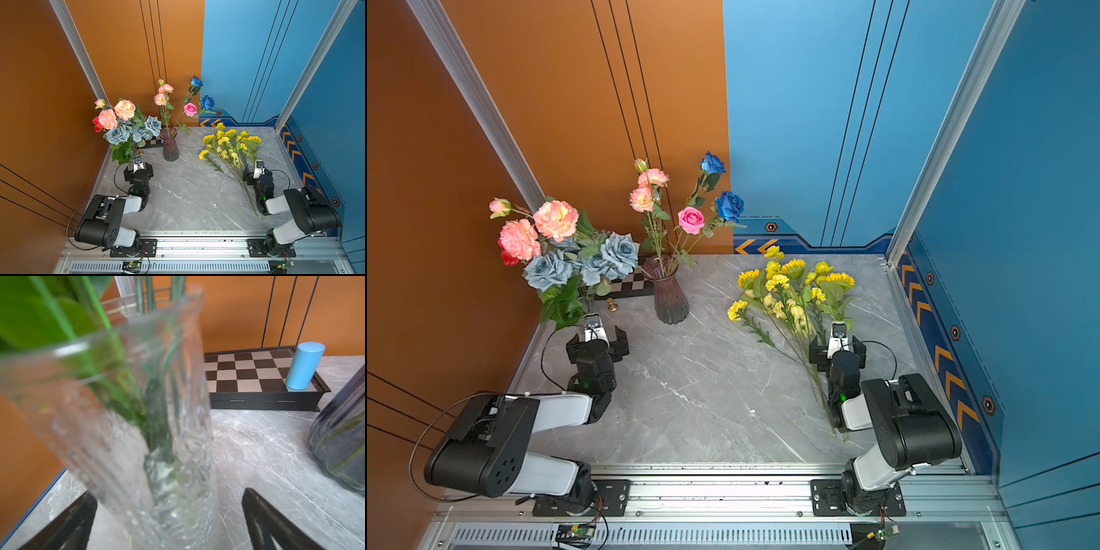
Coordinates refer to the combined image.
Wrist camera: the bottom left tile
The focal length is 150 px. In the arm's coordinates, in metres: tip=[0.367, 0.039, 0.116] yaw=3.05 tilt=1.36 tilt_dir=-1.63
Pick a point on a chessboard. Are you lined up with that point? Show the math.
Chessboard: pixel (252, 370)
Spot straight below the gripper: (185, 543)
Gap right in the image ≈ 0.152 m
Gap up in the image ≈ 0.231 m
Image right, in the arm's axes = (cos(yaw), sin(yaw)) = (cos(3.05), sin(3.05)) = (-0.996, 0.091)
Image up, in the arm's axes = (-sin(yaw), cos(yaw)) = (-0.091, -0.996)
Move = gap right · image right + gap up · image up = 0.152 · (-0.996, 0.091) + 0.231 · (-0.091, -0.996) = (-0.172, -0.216) m
Goal = tip + move = (0.367, 0.039) + (-0.172, -0.216) = (0.195, -0.177) m
Distance to move = √((-0.172)² + (-0.216)²) = 0.276 m
Lined up (within 0.02 m)? 0.276 ≥ 0.02, so no
